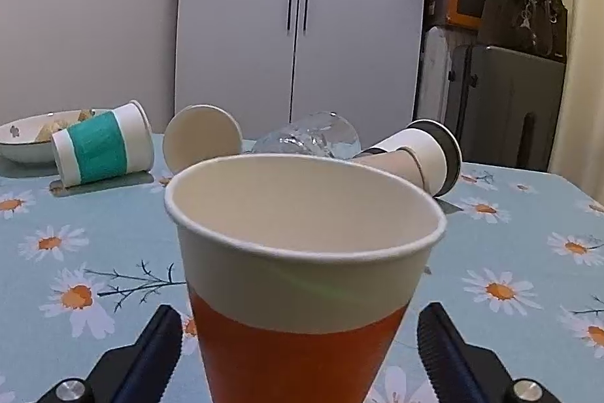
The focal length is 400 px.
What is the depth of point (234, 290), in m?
0.088
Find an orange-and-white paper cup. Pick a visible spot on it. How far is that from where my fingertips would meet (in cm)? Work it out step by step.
Where the fingertips would meet: at (299, 321), depth ~ 12.9 cm
Orange-and-white paper cup: at (302, 326), depth ~ 8.8 cm
Forward = object depth - fingertip depth = 8.8 - 12.9 = -4.1 cm
Right of the fingertips ~ 0.0 cm
Down from the fingertips ~ -1.0 cm
Total distance = sqrt(forward**2 + right**2 + down**2) = sqrt((-4.1)**2 + 0.0**2 + (-1.0)**2) = 4.2 cm
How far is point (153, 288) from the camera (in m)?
0.215
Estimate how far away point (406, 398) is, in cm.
15.2
